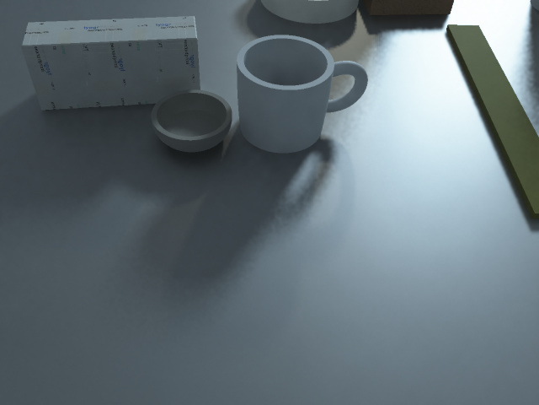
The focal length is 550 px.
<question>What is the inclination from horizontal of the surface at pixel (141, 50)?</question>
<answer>90 deg.</answer>
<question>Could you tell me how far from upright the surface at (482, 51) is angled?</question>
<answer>90 deg.</answer>
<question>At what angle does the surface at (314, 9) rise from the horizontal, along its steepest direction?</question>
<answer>90 deg.</answer>
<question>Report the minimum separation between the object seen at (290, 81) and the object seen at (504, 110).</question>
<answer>0.109 meters.</answer>
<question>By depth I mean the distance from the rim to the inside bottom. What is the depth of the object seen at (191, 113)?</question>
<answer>0.014 meters.</answer>
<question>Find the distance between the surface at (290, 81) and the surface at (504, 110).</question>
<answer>0.179 meters.</answer>
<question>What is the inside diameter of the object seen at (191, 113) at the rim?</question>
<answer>0.052 meters.</answer>
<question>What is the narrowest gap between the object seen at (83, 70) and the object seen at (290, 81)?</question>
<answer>0.036 meters.</answer>
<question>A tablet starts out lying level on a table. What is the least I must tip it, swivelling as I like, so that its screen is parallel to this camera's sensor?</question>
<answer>43 deg.</answer>
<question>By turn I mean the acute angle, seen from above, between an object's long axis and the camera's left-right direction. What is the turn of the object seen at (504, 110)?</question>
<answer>89 deg.</answer>
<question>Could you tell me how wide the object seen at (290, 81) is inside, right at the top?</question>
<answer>0.060 meters.</answer>
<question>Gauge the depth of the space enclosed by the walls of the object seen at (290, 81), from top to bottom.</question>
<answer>0.057 meters.</answer>
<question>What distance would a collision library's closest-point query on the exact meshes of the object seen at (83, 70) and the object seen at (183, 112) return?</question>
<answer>0.009 meters.</answer>
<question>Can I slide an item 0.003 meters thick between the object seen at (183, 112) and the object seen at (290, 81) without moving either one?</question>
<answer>Yes.</answer>
